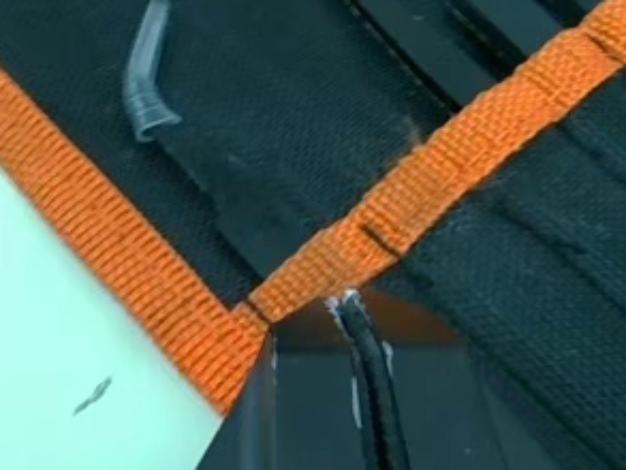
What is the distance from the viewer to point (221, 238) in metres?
0.11

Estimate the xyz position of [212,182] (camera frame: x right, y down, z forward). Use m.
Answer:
(-0.014, -0.007, 0.114)

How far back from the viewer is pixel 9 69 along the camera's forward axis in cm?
12.3

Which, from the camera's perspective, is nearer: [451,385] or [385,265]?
[451,385]

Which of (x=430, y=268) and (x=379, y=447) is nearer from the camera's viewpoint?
(x=379, y=447)

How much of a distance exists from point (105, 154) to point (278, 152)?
0.080ft

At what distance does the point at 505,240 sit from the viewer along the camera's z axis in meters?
0.11

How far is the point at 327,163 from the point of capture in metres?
0.12

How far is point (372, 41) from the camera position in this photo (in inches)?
5.11

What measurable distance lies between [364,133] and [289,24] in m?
0.02

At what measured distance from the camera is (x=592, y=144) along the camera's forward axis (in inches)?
4.71

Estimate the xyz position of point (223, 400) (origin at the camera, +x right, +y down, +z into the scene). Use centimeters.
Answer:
(-1.1, 2.0, 9.9)

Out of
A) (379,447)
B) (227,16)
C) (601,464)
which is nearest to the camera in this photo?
(379,447)

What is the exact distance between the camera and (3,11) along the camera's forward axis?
12.8cm

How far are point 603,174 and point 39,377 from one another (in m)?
0.08

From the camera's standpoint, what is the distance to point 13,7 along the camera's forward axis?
0.421 ft

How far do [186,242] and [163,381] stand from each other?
0.74 inches

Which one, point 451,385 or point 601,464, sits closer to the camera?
point 451,385

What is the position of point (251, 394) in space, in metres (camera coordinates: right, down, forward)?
(-0.006, 0.015, 0.077)

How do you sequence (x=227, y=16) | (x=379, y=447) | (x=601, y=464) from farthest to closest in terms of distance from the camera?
(x=227, y=16), (x=601, y=464), (x=379, y=447)

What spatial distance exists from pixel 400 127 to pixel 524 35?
0.081 ft

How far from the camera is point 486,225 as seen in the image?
4.40 inches
